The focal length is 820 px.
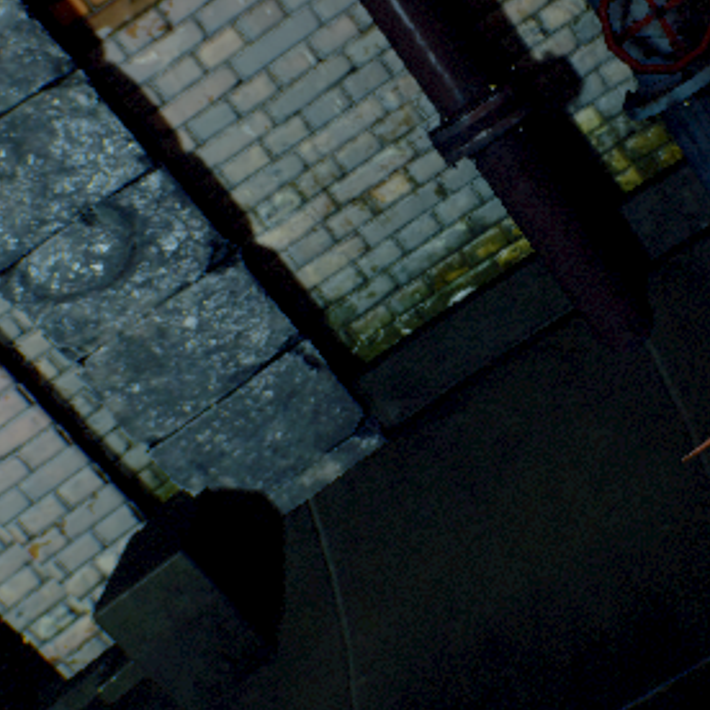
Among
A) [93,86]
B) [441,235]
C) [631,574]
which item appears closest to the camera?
[631,574]

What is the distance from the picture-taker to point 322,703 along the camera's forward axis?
2.67 meters

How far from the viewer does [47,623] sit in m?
3.58

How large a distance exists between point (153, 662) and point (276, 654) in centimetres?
37

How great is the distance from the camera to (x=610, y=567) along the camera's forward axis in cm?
223

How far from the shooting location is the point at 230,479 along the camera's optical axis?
3.20 metres

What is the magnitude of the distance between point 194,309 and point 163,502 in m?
0.83

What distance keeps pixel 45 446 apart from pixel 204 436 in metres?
0.54

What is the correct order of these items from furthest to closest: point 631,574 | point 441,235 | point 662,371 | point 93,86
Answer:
point 441,235 > point 93,86 > point 662,371 > point 631,574

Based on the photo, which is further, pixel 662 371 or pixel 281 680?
pixel 281 680

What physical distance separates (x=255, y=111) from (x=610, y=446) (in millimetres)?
1666

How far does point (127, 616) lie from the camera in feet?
9.43

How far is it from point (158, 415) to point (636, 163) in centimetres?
190

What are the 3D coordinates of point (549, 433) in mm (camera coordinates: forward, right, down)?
(2713, 652, 256)

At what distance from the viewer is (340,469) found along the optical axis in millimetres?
3175

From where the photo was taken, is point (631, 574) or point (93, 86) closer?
point (631, 574)

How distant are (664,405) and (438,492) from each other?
84 cm

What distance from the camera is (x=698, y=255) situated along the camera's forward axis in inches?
103

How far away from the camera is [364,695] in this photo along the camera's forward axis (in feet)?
8.44

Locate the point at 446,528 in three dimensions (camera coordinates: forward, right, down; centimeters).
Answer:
(278, 32, 55)

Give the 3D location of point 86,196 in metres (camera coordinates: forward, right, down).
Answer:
(2.89, -0.84, -0.54)

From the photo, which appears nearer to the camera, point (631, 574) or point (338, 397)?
point (631, 574)

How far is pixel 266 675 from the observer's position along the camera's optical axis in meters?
2.90
